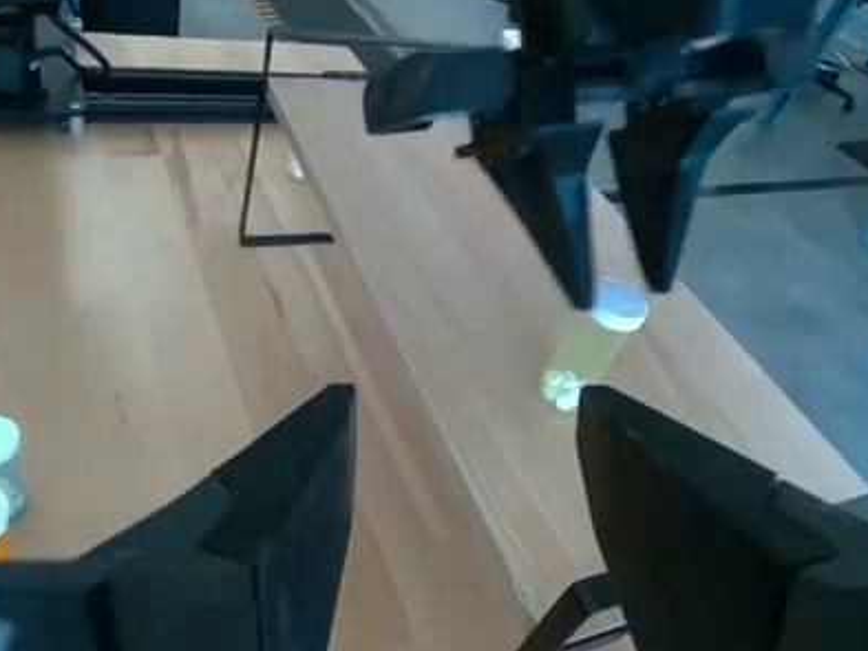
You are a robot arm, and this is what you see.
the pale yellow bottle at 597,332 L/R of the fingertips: right
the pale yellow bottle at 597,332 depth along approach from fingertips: 17.7 cm
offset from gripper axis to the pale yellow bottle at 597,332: right: 7.3 cm, down: 5.9 cm
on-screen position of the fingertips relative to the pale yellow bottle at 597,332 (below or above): below
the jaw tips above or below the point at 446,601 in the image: above
